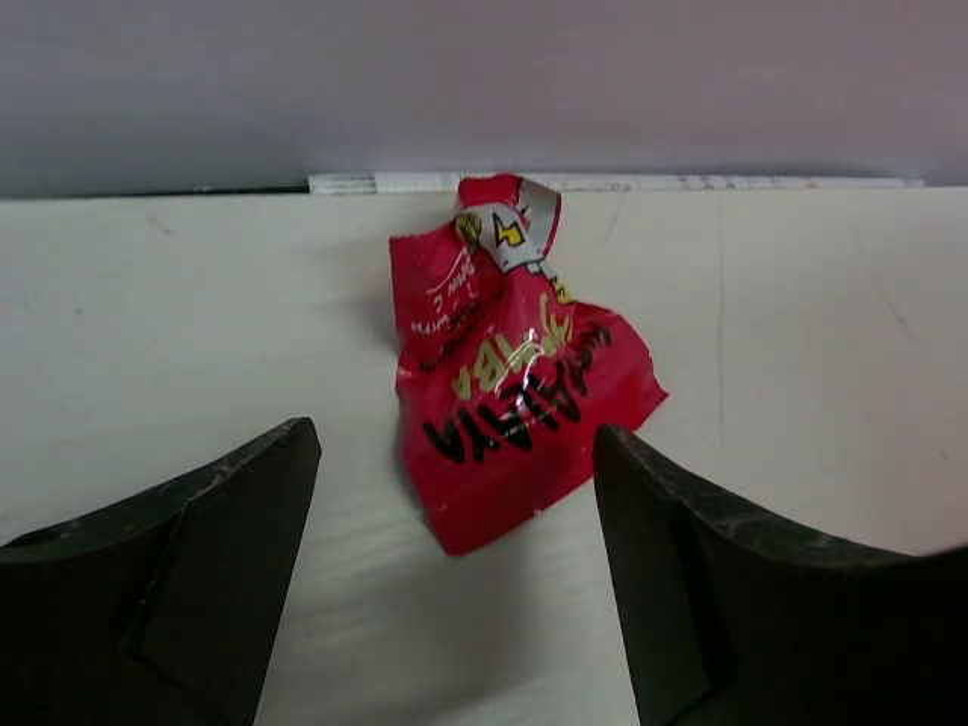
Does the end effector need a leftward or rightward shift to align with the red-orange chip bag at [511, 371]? right
